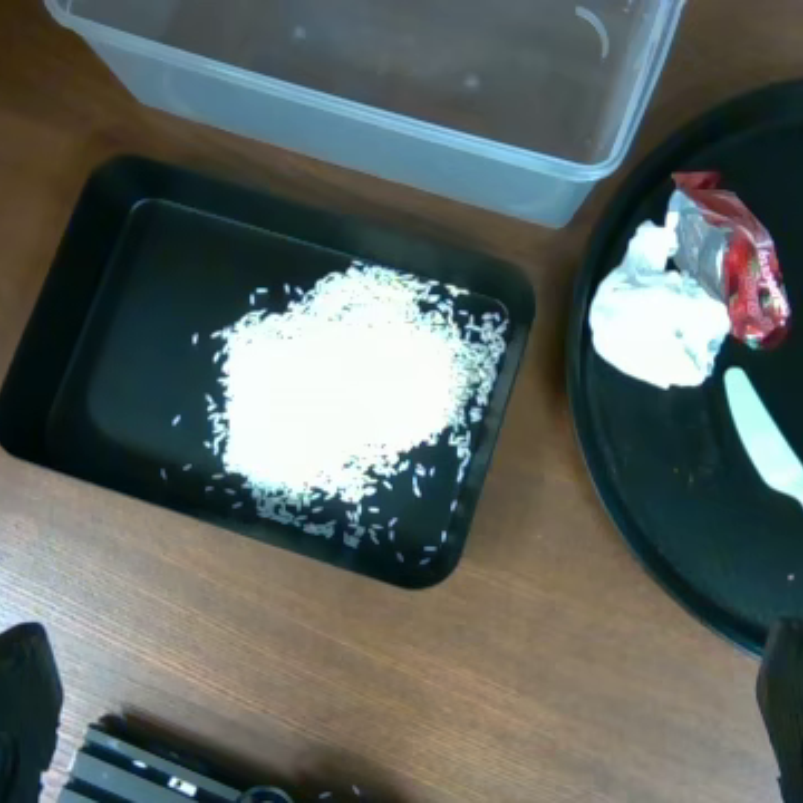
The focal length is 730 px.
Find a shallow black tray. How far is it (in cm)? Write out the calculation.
Position in the image: (181, 242)
Endpoints: (42, 290), (494, 438)
Size in pixels = sqrt((494 - 42)^2 + (438 - 290)^2) = 476 px
Real size: about 27.3 cm
Distance = focal length * real size / size in pixels = 730 * 27.3 / 476 = 41.9 cm
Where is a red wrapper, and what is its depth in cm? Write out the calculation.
Position in the image: (728, 257)
Endpoints: (679, 194), (787, 328)
Size in pixels = sqrt((787 - 679)^2 + (328 - 194)^2) = 172 px
Real size: about 9.7 cm
Distance = focal length * real size / size in pixels = 730 * 9.7 / 172 = 41.2 cm
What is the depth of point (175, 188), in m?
0.444
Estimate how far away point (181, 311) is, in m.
0.442
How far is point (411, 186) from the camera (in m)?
0.454
